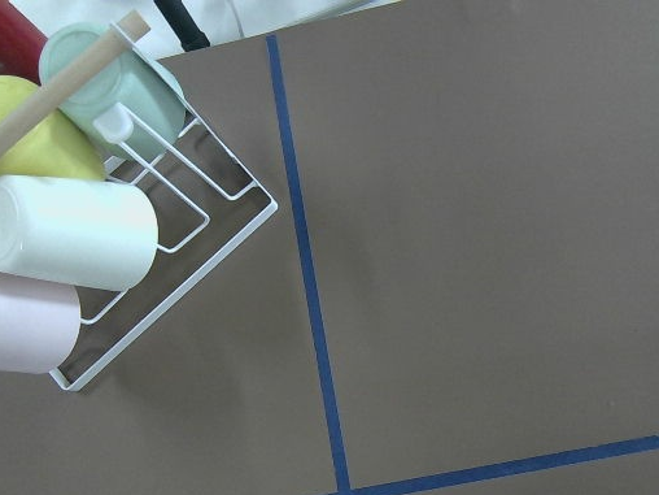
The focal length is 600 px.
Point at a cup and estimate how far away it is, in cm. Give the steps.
Location: (81, 233)
Endpoints: (62, 282), (69, 180)
Size in pixels = √((69 - 62)² + (282 - 180)²) = 102 px
True size ≈ 6.4 cm
Distance from the camera = focal length × true size / size in pixels = 600 × 6.4 / 102 = 37.6 cm
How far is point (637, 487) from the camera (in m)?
0.434
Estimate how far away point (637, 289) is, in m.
0.458
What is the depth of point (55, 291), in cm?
39.1
